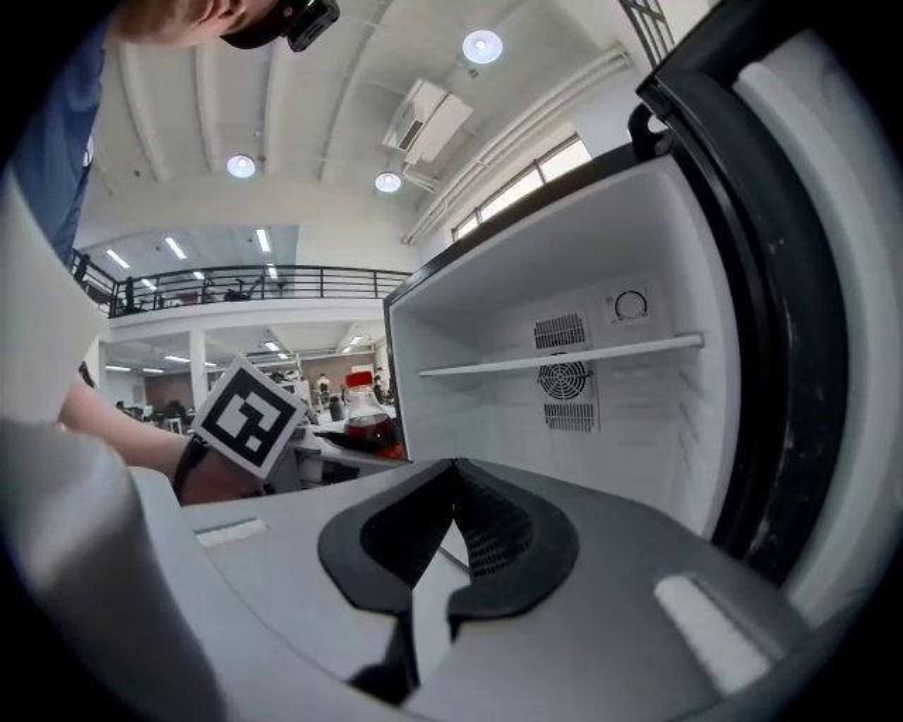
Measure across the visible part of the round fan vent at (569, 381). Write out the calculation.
Physical size: about 7.7 cm
Edges: (539, 381), (586, 381)
Size in pixels = 586 - 539 = 47 px
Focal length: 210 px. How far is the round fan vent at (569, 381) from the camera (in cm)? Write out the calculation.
Distance = focal length * physical size / size in pixels = 210 * 7.7 / 47 = 34.4 cm
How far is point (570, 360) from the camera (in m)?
0.171
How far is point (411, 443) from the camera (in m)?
0.336
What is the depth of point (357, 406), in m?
0.207
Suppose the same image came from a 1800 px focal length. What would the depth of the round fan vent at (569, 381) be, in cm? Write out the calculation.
Distance = focal length * physical size / size in pixels = 1800 * 7.7 / 47 = 294.9 cm
